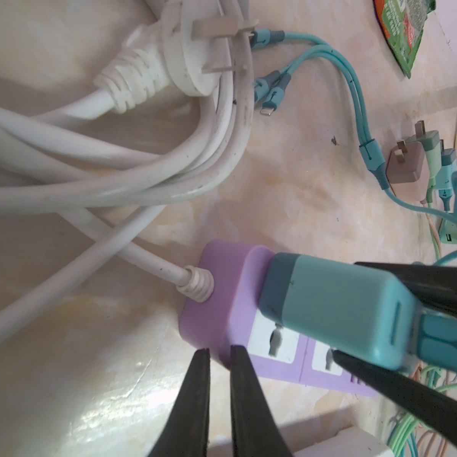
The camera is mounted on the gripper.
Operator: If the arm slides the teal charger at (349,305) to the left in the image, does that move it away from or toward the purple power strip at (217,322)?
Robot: toward
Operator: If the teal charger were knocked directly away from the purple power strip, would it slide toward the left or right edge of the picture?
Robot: right
